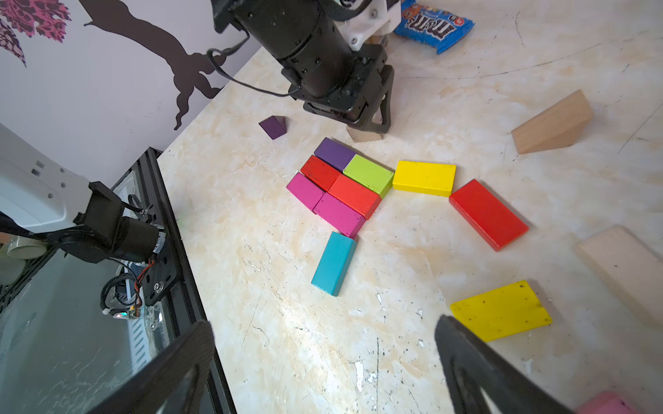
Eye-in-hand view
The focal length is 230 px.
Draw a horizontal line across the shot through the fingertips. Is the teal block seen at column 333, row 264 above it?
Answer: Yes.
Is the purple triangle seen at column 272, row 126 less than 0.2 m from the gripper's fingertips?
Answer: No.
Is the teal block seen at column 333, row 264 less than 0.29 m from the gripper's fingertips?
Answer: Yes.
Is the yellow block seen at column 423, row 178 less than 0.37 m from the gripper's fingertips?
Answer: Yes.
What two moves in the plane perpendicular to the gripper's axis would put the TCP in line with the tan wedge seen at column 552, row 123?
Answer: Right: 0.211 m / up: 0.050 m.
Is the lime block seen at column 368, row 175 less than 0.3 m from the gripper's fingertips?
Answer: Yes.
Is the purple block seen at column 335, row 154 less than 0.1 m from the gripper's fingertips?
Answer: No.
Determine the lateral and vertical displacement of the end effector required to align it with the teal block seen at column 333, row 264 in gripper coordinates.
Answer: Right: 0.010 m / down: 0.089 m.
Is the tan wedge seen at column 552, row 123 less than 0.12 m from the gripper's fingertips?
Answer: No.
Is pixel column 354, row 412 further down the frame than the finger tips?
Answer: Yes.
